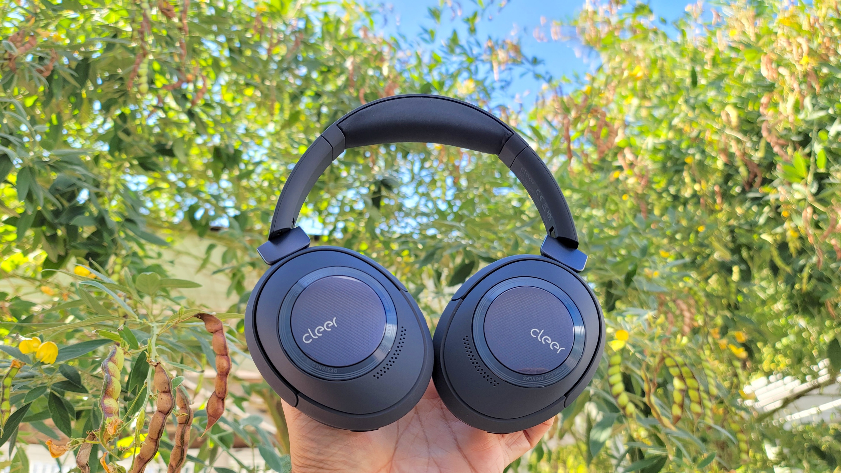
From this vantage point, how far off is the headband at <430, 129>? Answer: about 0.368 m
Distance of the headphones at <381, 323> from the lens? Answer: about 0.304 m
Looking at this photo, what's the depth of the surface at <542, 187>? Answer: about 0.364 m
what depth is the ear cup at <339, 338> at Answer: about 0.296 m
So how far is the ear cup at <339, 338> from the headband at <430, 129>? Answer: about 0.143 m
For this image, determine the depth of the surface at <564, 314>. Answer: about 0.315 m
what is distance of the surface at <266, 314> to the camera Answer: about 0.304 m
